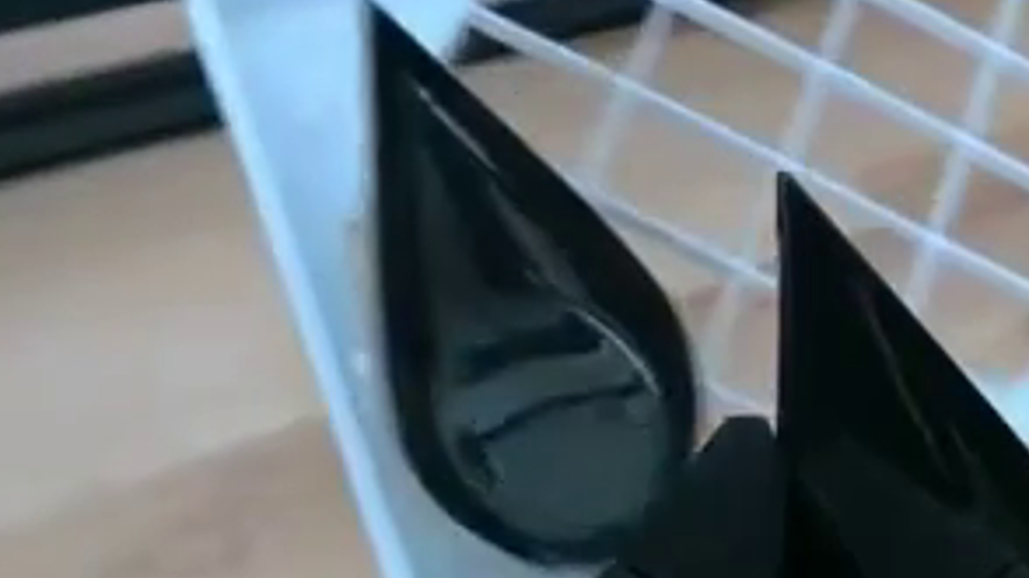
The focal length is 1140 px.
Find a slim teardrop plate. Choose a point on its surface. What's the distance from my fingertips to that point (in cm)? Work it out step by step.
Where the fingertips would meet: at (785, 479), depth ~ 11.0 cm
Slim teardrop plate: at (516, 355), depth ~ 19.5 cm
Ahead = object depth - fingertip depth = 19.5 - 11.0 = 8.5 cm
Right of the fingertips ~ -3.8 cm
Down from the fingertips ~ -0.6 cm
Distance = sqrt(ahead**2 + right**2 + down**2) = sqrt(8.5**2 + (-3.8)**2 + (-0.6)**2) = 9.3 cm
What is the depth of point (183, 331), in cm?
33.4
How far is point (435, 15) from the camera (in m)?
0.225
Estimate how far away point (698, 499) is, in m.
0.086
